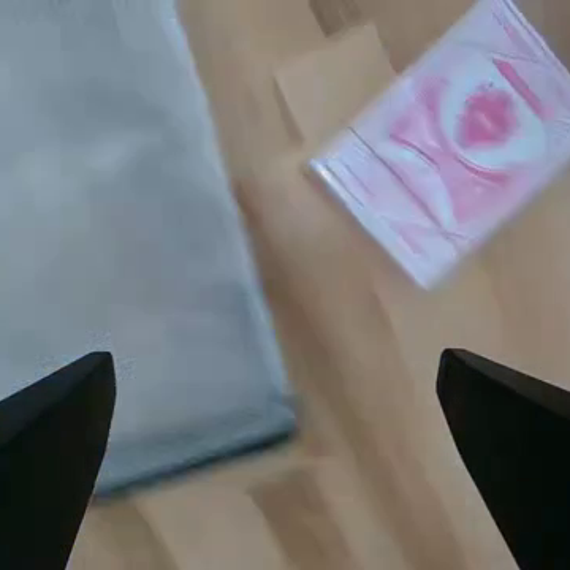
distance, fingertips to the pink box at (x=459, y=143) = 127 mm
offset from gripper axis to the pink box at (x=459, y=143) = right 72 mm, then up 39 mm
